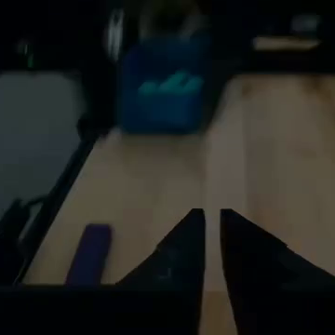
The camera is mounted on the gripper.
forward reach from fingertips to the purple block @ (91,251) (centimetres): 12.4
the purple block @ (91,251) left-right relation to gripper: left
